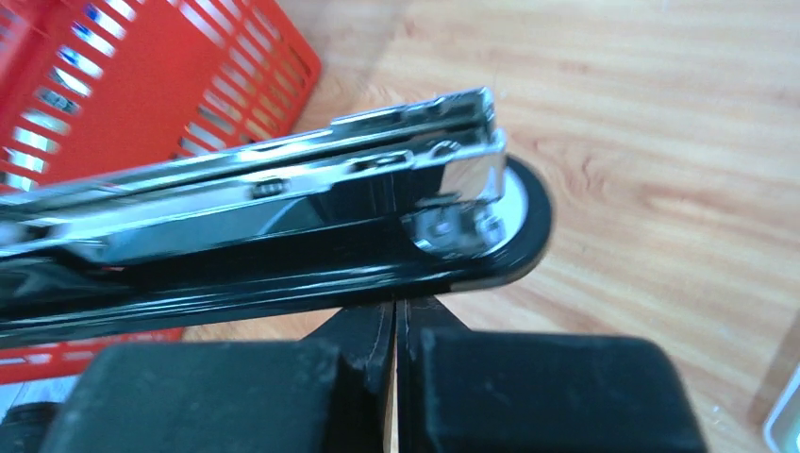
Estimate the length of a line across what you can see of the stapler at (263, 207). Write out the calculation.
Real size ≈ 4.3 cm
Endpoints: (253, 143), (282, 313)
Size in the image = √((282 - 253)² + (313 - 143)²) = 172 px
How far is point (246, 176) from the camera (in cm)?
9.4
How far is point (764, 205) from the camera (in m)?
0.227
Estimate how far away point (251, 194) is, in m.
0.091
